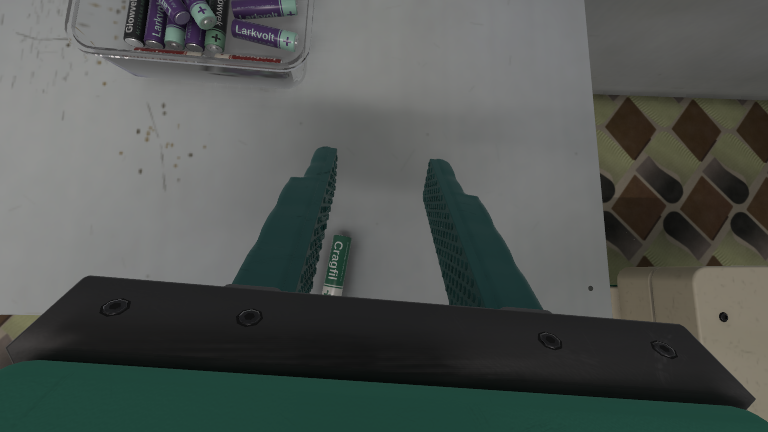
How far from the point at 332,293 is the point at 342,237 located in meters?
0.041

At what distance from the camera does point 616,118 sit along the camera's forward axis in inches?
45.74

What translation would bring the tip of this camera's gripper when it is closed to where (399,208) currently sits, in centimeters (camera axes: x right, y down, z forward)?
(1.4, 1.7, 9.1)

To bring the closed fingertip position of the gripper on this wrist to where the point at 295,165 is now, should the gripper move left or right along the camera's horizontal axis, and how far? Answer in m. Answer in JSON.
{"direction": "left", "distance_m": 0.068}

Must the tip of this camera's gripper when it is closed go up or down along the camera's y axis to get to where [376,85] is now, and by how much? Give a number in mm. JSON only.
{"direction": "up", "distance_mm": 84}

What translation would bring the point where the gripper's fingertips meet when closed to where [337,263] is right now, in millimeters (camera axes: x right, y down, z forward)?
(-32, 57, 67)

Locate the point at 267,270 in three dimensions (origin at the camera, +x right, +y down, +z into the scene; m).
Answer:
(-0.031, 0.014, 0.101)

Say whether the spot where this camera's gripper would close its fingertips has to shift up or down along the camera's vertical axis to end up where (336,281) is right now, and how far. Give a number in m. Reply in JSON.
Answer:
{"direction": "down", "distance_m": 0.070}

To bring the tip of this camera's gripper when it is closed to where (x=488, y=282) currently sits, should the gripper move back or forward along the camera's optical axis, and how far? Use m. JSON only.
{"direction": "back", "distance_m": 0.099}

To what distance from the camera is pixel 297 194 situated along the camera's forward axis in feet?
0.469

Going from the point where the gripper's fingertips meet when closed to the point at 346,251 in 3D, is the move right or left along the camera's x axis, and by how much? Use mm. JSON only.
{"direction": "left", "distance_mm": 26}

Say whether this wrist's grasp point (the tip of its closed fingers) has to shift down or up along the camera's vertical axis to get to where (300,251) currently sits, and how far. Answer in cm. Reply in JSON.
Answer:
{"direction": "down", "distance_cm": 3.3}

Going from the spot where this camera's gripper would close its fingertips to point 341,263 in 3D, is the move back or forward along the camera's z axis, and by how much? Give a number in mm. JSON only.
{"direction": "forward", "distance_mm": 68}

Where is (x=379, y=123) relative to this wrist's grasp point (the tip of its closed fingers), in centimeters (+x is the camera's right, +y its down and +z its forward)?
(-0.2, -5.2, 9.9)

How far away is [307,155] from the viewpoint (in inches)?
11.71

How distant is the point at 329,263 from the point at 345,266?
0.039ft

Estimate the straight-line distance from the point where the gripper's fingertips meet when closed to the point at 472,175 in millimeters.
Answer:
124

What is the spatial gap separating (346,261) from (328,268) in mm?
14

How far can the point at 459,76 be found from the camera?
1.045ft

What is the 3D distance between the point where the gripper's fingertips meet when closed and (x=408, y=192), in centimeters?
9.6
